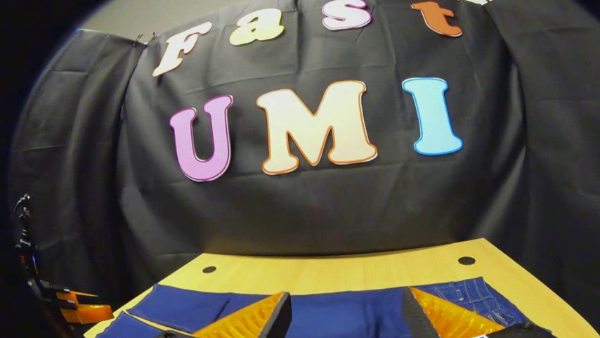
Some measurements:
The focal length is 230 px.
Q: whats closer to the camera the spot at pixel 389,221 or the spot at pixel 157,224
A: the spot at pixel 389,221
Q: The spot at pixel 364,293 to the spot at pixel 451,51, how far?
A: 87.9 centimeters
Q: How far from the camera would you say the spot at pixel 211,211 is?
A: 70.8 centimeters
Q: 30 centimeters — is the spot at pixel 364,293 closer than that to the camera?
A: nope
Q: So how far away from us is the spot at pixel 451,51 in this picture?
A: 54.5 centimeters
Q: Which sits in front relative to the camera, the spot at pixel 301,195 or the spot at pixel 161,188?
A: the spot at pixel 301,195
